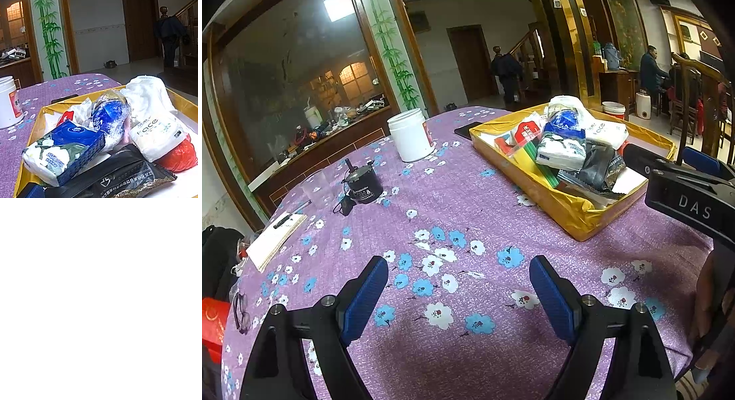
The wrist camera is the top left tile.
Not the pixel distance, the real one: how far is pixel (126, 90) from pixel (104, 34)? In inches, please. Leave out the unit.
Answer:
181.4
Not the pixel distance, the real one: how far is pixel (27, 192) from pixel (66, 194)? In inches, please. Leave out the unit.
Answer:
2.7
Not the pixel distance, the real one: how far is pixel (87, 124) from pixel (1, 123)? In inches, please. Leave out the unit.
Answer:
11.6
Tell me the distance from the viewpoint to pixel (1, 123). In inches, please. Leave out the unit.
Answer:
18.2
What distance separates pixel (27, 192) from the camera? In inches, please. Leave out the unit.
Answer:
3.6
